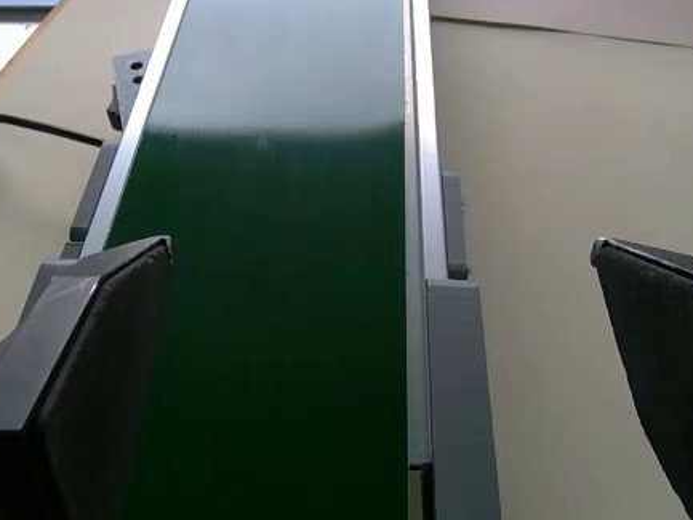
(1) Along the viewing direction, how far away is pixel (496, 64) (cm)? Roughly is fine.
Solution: around 29 cm
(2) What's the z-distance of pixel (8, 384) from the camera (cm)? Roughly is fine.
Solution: around 6 cm
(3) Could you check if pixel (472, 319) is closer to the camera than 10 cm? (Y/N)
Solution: N
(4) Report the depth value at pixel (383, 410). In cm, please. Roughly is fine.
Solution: around 14 cm
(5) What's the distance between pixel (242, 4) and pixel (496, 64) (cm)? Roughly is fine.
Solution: around 13 cm
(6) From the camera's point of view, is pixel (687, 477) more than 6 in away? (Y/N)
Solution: N
